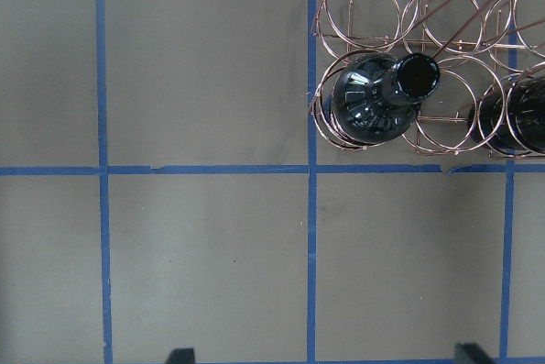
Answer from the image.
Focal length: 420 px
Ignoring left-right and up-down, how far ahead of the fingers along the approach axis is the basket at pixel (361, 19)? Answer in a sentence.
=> Counting only the direction the gripper points, the basket at pixel (361, 19) is ahead of the jaw tips by 35.4 cm.
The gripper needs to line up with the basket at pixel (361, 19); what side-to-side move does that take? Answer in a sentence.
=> Seen from the wrist camera, the basket at pixel (361, 19) is offset from the fingertips by 6.9 cm right.
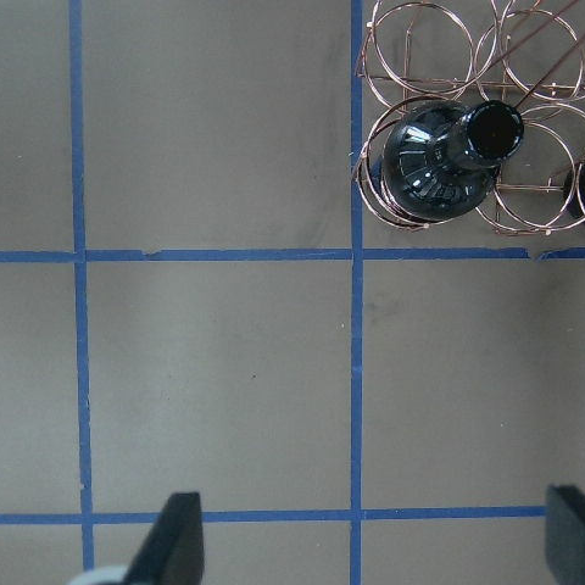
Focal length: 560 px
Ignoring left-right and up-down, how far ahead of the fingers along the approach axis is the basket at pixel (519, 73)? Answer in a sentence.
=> Counting only the direction the gripper points, the basket at pixel (519, 73) is ahead of the jaw tips by 35.8 cm.
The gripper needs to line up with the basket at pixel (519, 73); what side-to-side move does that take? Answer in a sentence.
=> Seen from the wrist camera, the basket at pixel (519, 73) is offset from the fingertips by 15.6 cm right.
